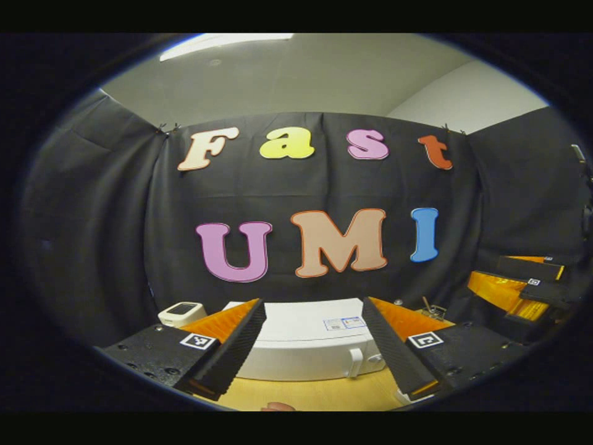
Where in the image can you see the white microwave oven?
[309,346]

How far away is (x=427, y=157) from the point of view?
681 millimetres

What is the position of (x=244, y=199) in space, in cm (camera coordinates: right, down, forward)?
(-18.6, -9.3, 67.8)

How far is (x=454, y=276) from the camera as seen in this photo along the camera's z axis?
561mm

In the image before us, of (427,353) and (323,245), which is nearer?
(427,353)

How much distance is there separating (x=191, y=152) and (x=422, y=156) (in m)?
0.977

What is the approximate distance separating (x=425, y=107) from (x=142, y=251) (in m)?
1.593

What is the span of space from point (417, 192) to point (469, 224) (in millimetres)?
268

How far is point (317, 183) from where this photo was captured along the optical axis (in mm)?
702

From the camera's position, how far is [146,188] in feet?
2.148

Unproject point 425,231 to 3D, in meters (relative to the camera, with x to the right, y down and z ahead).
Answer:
(0.499, 0.037, 0.645)

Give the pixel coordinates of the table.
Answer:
(318,395)

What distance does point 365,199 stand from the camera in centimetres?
70.2

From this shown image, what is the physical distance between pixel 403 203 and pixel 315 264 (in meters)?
0.441

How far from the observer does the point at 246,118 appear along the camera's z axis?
2.341 feet

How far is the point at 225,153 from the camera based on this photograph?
693mm

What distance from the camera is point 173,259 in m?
0.647

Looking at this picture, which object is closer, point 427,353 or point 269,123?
point 427,353
